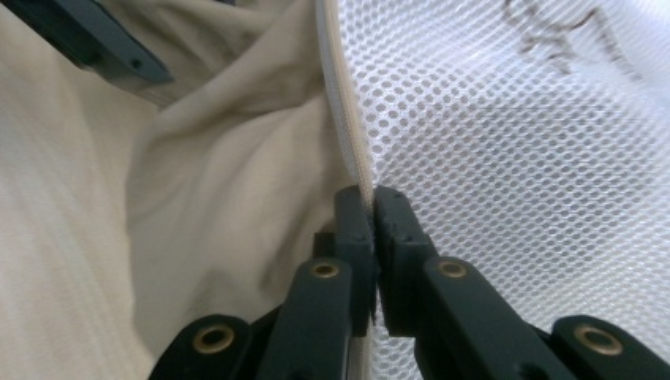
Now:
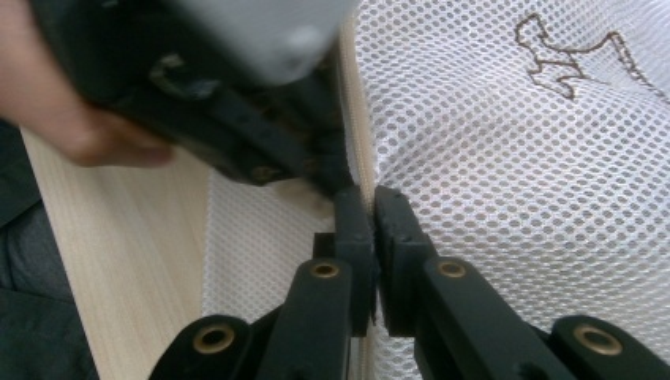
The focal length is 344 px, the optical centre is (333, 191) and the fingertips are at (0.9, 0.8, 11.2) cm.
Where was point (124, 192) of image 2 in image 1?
[34, 180]
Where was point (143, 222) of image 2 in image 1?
[60, 215]
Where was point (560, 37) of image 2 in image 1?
[549, 11]
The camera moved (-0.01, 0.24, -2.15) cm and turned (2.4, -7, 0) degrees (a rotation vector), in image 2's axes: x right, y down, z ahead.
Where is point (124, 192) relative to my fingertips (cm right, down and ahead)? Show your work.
Same point in image 1: (34, 180)
Lens distortion: small
With the camera's turn undone = (34, 180) rotated by (-2.4, 7, 0) degrees = (101, 195)
Disparity in x = 101 − 124 = -23 px
Pixels from centre = 101 − 333 = -232 px
Depth = (focal length × move right − pixels from centre × move ahead) / disparity = (344 × (-0.01) − (-232) × (-2.15)) / (-23) = (-3.44 − 498.8) / (-23) = -502.24 / (-23) = 21.8 cm
Right of the camera ≈ -13.4 cm
Down from the camera ≈ 0.1 cm
Offset = (right, down, depth) − fingertips = (-13.4, 0.1, 21.8) − (0.9, 0.8, 11.2) = (-14.3, -0.7, 10.6) cm
Would closing now pinch that exact spot? no
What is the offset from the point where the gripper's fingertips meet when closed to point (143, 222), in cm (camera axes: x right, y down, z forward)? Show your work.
Same point in image 1: (60, 215)
Lens distortion: small
With the camera's turn undone = (60, 215) rotated by (-2.4, 7, 0) degrees = (122, 227)
Disparity in x = 122 − 143 = -21 px
Pixels from centre = 122 − 333 = -211 px
Depth = (focal length × move right − pixels from centre × move ahead) / disparity = (344 × (-0.01) − (-211) × (-2.15)) / (-21) = (-3.44 − 453.65) / (-21) = -457.09 / (-21) = 21.8 cm
Right of the camera ≈ -12.2 cm
Down from the camera ≈ 2.0 cm
Offset = (right, down, depth) − fingertips = (-12.2, 2.0, 21.8) − (0.9, 0.8, 11.2) = (-13.1, 1.2, 10.6) cm
Would closing now pinch that exact spot? no
